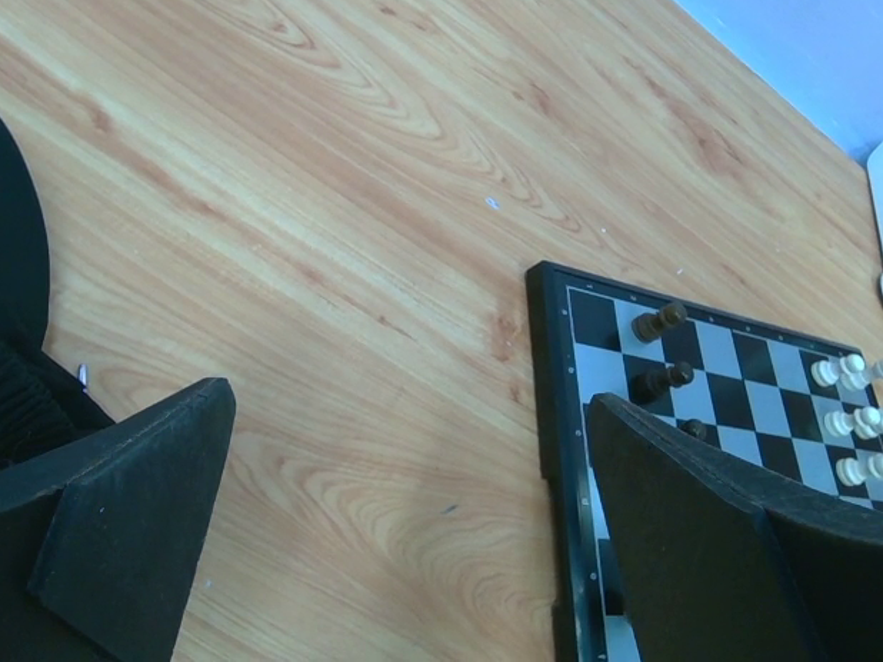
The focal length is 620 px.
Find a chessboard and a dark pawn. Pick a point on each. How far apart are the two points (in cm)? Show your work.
Chessboard: at (755, 398), depth ≈ 36.2 cm
Dark pawn: at (650, 325), depth ≈ 32.9 cm
Offset across the image ≈ 8.6 cm
Depth offset = 36.2 - 32.9 = 3.3 cm
Total distance = sqrt(offset across the image^2 + depth offset^2) = sqrt(8.6^2 + 3.3^2) = 9.2 cm
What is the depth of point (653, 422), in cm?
11.6
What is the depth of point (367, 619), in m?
0.234
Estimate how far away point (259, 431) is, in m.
0.243
